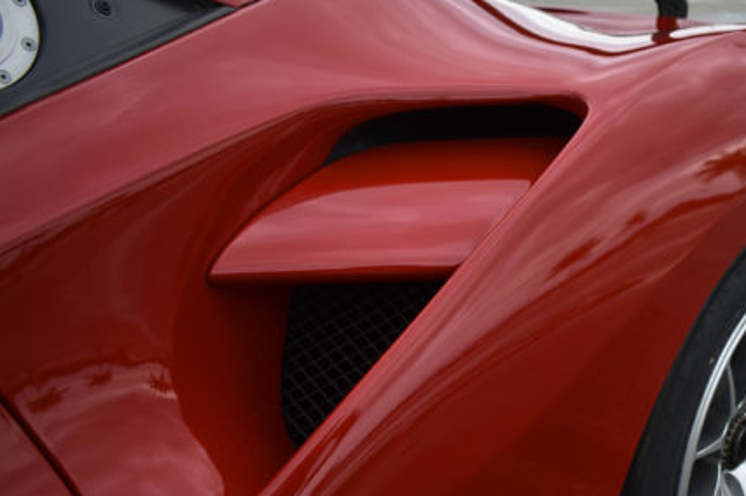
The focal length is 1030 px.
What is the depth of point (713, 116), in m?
1.27
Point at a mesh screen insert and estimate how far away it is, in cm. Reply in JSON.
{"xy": [339, 343], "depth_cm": 118.2}
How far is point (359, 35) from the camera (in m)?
1.23
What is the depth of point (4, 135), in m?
1.05
